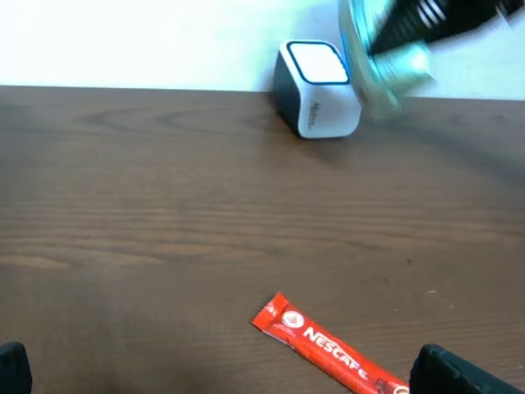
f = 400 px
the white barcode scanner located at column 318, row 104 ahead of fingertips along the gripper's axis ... 17 inches.
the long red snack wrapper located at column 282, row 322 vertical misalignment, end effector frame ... Down 4 inches.
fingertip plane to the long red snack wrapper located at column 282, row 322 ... 6 inches.
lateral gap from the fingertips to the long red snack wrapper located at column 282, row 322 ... Right 2 inches.
